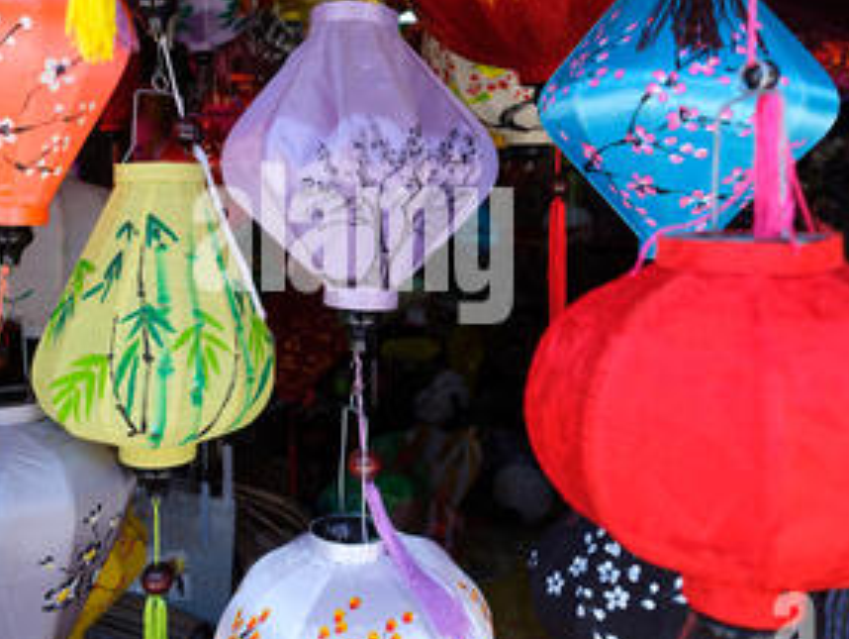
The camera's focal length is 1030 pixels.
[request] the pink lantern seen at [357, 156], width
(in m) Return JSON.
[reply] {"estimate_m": 0.261}
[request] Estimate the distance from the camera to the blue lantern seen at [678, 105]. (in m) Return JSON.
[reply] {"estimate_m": 0.878}
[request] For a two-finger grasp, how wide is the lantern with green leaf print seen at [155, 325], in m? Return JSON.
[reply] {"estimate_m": 0.220}
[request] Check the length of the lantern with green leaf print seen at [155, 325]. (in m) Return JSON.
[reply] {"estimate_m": 0.310}
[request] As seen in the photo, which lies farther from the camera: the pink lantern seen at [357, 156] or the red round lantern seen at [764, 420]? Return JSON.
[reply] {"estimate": "pink lantern"}
